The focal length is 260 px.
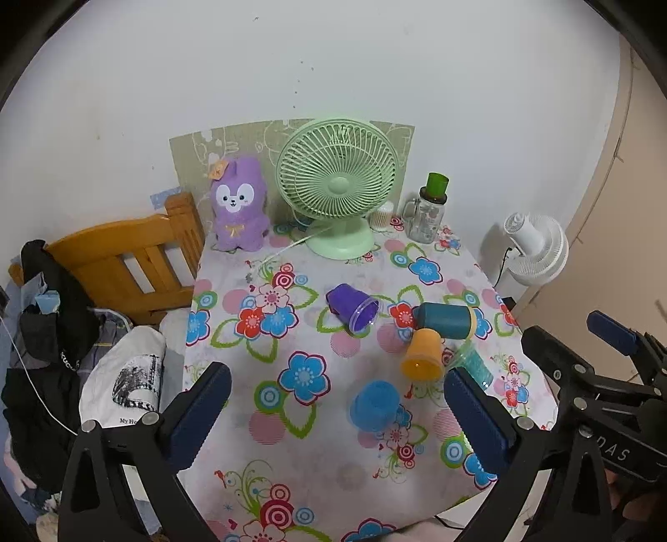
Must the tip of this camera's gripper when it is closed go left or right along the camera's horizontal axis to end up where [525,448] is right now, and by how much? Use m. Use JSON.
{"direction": "right", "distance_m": 0.059}

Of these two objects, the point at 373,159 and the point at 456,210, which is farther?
the point at 456,210

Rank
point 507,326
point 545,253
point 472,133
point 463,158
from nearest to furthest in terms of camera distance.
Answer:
point 507,326
point 472,133
point 463,158
point 545,253

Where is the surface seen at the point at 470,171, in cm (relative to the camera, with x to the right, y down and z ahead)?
(42.3, -37.6, 66.5)

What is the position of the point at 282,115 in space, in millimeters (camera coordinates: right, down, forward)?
(-119, -387, 464)

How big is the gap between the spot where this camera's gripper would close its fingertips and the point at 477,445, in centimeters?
8.2

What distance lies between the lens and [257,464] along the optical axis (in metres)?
0.30

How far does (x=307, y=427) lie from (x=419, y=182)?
2.225 feet

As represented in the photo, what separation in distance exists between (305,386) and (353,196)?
33.2cm

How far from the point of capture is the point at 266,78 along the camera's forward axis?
38.7cm

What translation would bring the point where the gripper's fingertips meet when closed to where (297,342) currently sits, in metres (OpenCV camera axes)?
(-0.069, 0.059, 0.317)

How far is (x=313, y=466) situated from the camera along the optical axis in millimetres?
311

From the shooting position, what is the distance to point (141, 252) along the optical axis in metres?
0.57

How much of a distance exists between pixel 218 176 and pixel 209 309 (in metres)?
0.29

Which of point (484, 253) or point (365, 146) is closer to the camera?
point (365, 146)

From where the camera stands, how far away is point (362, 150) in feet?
1.17

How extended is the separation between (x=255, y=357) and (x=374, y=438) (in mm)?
241

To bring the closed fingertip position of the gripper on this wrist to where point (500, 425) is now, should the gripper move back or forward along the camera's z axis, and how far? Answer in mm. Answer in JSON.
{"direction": "back", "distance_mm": 66}

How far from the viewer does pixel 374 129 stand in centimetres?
34.7

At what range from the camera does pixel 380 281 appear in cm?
55.9

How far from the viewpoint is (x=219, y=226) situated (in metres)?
0.54

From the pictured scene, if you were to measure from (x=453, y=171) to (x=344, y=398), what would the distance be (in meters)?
0.69

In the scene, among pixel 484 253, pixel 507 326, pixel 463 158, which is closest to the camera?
pixel 507 326

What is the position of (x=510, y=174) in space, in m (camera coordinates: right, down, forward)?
(0.623, -0.415, 0.689)

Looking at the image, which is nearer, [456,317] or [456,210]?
[456,317]

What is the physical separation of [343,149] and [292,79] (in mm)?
254

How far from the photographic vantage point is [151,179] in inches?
18.53
